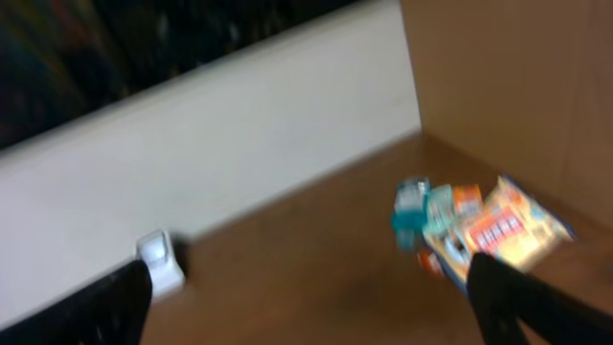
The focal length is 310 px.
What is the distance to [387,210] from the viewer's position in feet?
2.336

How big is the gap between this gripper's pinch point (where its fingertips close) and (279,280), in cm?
59.0

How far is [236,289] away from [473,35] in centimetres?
70.3

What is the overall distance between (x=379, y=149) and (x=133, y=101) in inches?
25.23

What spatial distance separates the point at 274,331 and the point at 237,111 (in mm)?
474

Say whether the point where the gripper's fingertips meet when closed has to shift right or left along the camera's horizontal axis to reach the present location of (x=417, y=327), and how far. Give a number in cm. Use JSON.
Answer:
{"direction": "right", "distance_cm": 18.2}

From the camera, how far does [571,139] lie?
0.517 m

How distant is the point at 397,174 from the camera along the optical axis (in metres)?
0.800

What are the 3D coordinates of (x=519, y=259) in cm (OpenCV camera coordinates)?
(35.8, 14.6, 51.0)

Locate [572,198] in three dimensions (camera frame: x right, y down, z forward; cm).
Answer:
(49.7, 5.1, 56.9)

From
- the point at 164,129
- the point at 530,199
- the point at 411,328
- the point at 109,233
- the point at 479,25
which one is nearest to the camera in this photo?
the point at 411,328

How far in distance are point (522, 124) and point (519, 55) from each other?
135 mm

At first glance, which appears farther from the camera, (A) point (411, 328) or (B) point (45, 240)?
(B) point (45, 240)

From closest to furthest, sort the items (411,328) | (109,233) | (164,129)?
(411,328), (164,129), (109,233)

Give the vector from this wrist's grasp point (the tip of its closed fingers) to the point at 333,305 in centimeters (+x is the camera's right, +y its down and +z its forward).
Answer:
(5.5, 21.1, 47.2)

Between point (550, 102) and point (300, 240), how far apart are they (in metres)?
0.546

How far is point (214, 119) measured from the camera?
72.2 centimetres

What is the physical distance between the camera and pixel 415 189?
68.8 cm

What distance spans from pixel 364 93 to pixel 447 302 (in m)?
0.527

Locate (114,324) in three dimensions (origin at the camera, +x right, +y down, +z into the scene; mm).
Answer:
(-47, 38, 77)

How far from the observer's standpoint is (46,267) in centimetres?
75.2

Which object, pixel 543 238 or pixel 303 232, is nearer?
pixel 543 238

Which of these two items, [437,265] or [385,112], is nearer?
[437,265]

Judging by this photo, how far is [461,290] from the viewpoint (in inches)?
20.36

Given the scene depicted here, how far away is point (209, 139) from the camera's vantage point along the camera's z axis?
2.428 feet

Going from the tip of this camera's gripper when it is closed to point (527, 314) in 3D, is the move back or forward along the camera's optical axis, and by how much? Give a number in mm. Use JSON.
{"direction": "back", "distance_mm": 24}

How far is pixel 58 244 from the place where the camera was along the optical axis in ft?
2.418
